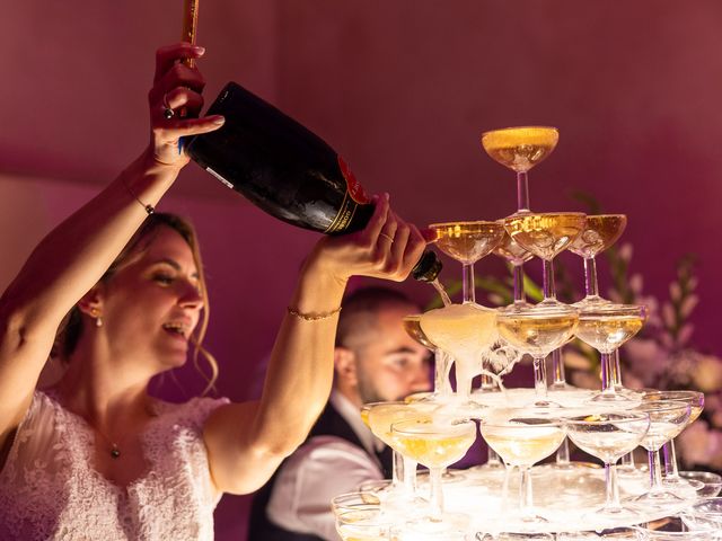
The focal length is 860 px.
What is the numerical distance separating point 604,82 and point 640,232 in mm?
573

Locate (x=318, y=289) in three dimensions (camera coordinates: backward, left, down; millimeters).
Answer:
(-1205, 59, 26)

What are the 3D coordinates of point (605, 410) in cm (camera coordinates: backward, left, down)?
(-107, -30, 17)

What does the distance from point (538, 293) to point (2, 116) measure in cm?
148

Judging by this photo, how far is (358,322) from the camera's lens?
9.45 ft

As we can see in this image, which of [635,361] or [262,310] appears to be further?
[262,310]

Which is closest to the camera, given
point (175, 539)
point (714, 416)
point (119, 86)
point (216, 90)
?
point (175, 539)

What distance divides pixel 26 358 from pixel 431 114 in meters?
2.50

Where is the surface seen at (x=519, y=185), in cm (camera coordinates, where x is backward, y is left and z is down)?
(-132, -24, -13)

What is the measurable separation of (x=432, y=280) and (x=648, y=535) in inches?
15.7

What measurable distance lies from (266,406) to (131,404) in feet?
1.44

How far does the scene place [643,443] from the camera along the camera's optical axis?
1.16 m

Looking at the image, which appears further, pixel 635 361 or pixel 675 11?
pixel 675 11

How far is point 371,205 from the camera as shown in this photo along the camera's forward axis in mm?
1136

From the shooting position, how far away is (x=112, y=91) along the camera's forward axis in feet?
8.57

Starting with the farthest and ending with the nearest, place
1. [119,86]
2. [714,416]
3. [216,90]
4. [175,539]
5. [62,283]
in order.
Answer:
1. [216,90]
2. [119,86]
3. [714,416]
4. [175,539]
5. [62,283]

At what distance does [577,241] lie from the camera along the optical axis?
1259 millimetres

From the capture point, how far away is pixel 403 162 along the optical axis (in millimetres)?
3588

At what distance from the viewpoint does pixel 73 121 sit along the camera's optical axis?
8.13 feet

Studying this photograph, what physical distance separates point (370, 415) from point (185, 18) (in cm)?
57

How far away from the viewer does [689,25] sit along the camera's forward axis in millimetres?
3035

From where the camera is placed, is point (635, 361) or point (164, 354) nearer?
point (164, 354)

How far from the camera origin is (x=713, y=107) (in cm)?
299
